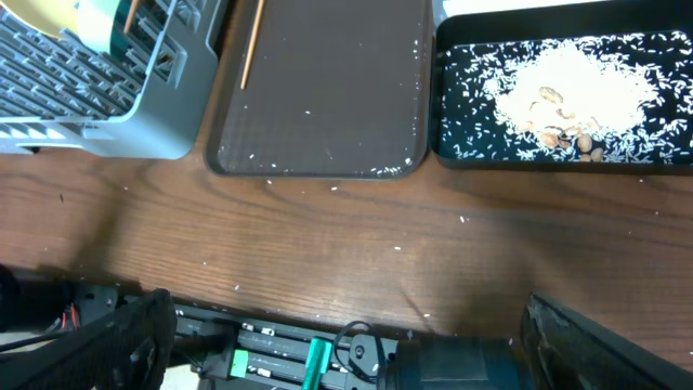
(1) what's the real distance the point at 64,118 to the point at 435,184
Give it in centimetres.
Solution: roughly 47.4 cm
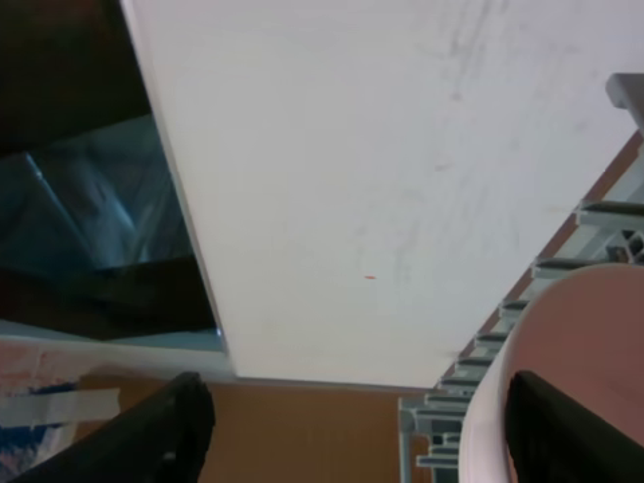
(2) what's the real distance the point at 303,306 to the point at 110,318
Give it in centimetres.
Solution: roughly 39.6 cm
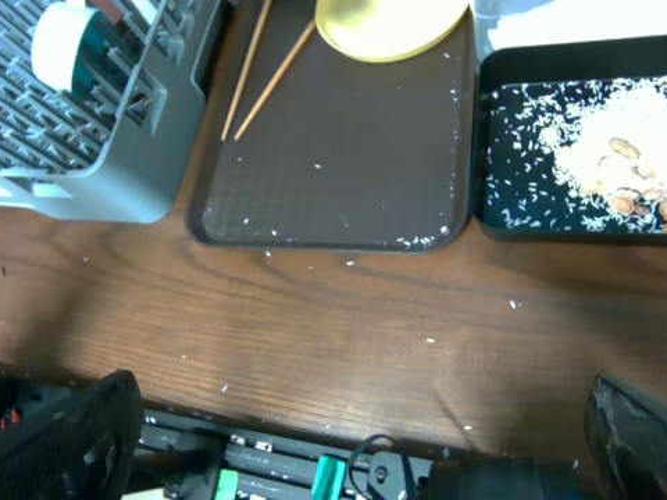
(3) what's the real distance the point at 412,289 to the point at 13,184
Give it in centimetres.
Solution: roughly 43.4 cm
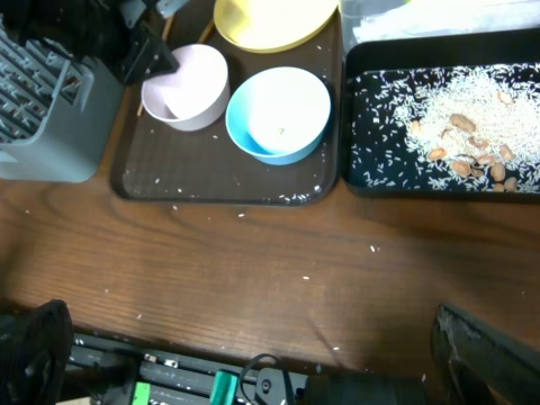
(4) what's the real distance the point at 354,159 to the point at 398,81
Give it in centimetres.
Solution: roughly 11.3 cm
